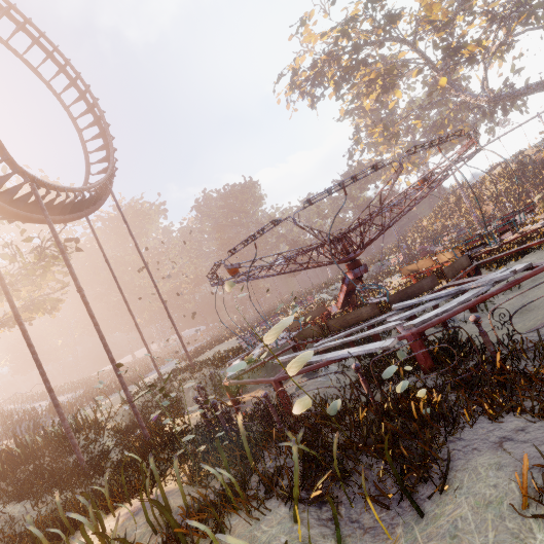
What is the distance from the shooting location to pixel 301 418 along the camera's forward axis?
6.21m

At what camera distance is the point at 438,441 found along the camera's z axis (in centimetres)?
402

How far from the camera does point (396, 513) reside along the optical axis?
3773 mm

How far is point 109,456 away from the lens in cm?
1113

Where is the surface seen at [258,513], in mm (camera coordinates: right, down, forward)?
(-192, 3368, 4413)

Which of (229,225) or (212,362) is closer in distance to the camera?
(212,362)

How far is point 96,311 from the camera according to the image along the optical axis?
58239 mm

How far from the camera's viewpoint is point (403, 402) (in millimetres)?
4852

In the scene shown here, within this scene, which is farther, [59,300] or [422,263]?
[59,300]

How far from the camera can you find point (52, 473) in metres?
9.71

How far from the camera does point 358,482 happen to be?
4.52 metres

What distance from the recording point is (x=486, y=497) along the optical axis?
317 centimetres

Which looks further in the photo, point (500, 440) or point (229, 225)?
point (229, 225)

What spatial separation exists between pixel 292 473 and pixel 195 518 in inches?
60.9

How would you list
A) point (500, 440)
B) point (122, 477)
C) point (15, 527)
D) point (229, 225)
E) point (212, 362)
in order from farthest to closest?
point (229, 225) → point (212, 362) → point (15, 527) → point (122, 477) → point (500, 440)

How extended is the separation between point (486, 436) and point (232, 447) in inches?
192

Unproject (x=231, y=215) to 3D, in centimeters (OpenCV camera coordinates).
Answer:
(-843, -1149, 6836)

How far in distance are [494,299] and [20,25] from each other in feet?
88.3

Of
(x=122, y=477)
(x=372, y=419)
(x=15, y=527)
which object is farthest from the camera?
(x=15, y=527)

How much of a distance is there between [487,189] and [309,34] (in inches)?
887

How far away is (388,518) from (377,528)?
16 centimetres

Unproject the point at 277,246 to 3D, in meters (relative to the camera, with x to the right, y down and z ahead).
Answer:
(0.90, -5.02, 67.09)

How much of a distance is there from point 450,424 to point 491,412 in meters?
0.51
